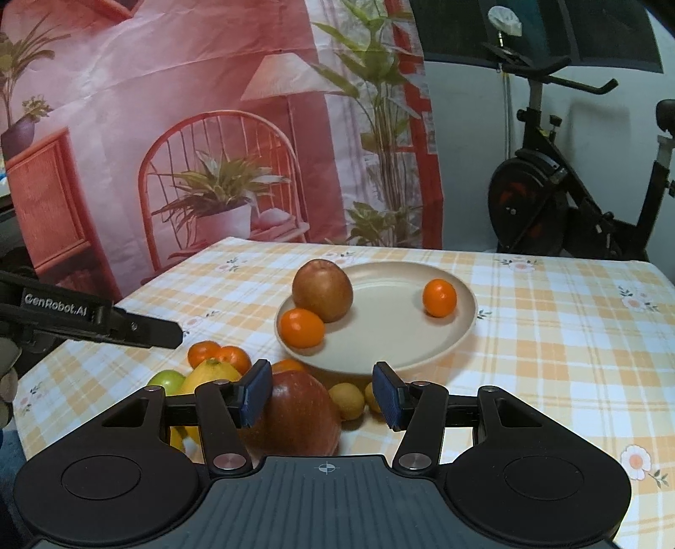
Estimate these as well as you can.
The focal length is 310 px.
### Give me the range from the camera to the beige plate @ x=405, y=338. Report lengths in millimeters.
284 millimeters.

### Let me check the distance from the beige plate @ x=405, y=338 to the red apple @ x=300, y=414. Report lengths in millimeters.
176 millimeters.

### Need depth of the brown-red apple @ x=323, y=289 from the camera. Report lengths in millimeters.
302 millimeters.

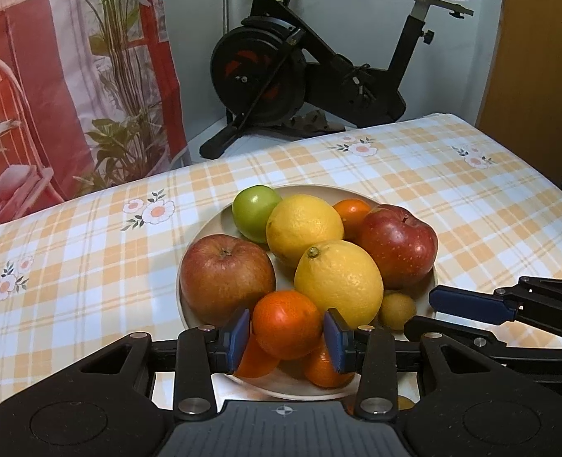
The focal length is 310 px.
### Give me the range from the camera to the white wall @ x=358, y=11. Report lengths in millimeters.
1059 millimeters.

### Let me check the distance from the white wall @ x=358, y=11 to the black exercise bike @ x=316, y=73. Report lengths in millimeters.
379 millimeters.

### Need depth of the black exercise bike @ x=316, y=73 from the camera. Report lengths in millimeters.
1101 millimeters.

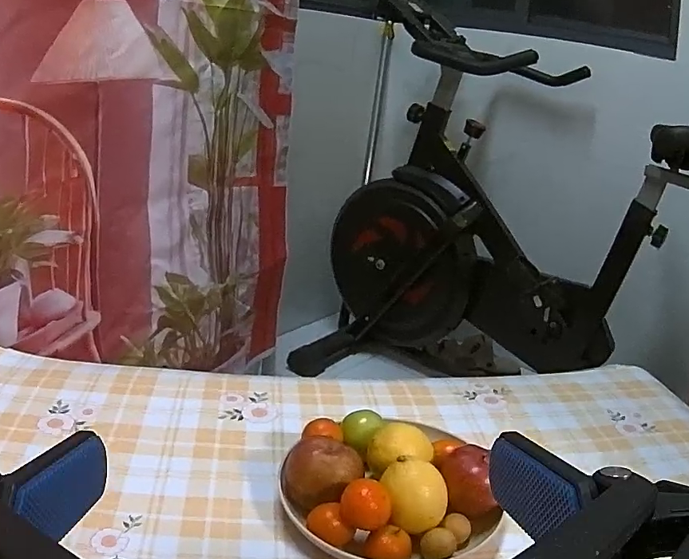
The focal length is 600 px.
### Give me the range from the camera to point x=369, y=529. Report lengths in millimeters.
410 millimeters.

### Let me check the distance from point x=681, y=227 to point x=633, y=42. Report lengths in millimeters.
517 millimeters.

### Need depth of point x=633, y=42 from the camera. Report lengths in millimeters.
1413 millimeters.

